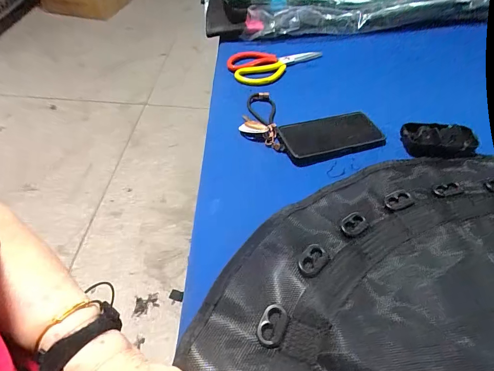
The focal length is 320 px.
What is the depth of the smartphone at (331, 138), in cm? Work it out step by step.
Opposite edges: (283, 144), (377, 126)
Real size across the line of sight ≈ 15.3 cm
Size in pixels = √((377 − 283)² + (144 − 126)²) = 96 px
Depth = focal length × real size ÷ size in pixels = 320 × 15.3 ÷ 96 = 51.0 cm
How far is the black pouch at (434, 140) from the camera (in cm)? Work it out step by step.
Opposite edges: (400, 139), (479, 141)
Real size across the line of sight ≈ 12.4 cm
Size in pixels = √((479 − 400)² + (141 − 139)²) = 79 px
Depth = focal length × real size ÷ size in pixels = 320 × 12.4 ÷ 79 = 50.2 cm
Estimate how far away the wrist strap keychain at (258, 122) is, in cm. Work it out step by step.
Opposite edges: (267, 92), (277, 151)
Real size across the line of sight ≈ 9.9 cm
Size in pixels = √((277 − 267)² + (151 − 92)²) = 60 px
Depth = focal length × real size ÷ size in pixels = 320 × 9.9 ÷ 60 = 52.8 cm
